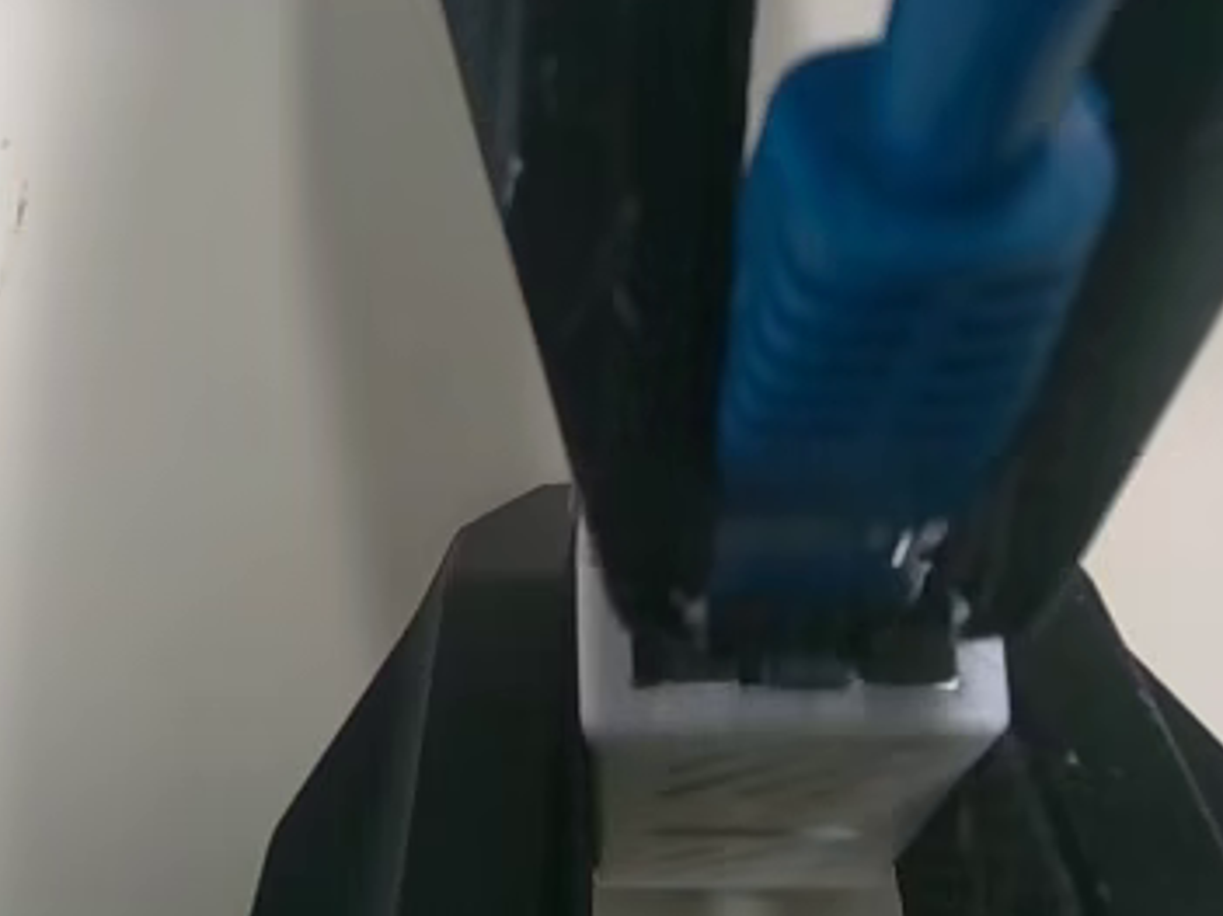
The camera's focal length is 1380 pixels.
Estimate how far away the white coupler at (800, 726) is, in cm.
6.5
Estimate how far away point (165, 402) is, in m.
0.108
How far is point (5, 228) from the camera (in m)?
0.114
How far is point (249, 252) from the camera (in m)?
0.113
